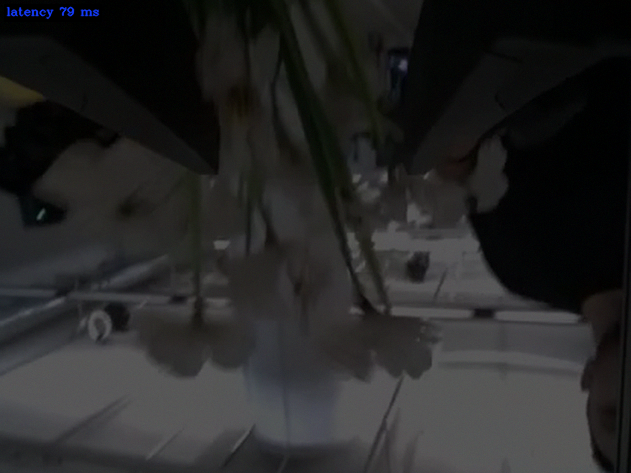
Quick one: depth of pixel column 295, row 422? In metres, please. 2.91 metres
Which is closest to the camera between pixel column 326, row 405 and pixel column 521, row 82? pixel column 521, row 82
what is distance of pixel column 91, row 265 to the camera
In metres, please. 5.25 metres
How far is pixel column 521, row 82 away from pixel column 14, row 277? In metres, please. 5.66 metres
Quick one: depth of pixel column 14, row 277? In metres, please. 4.92 metres
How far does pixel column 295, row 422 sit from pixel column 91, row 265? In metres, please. 3.28 metres
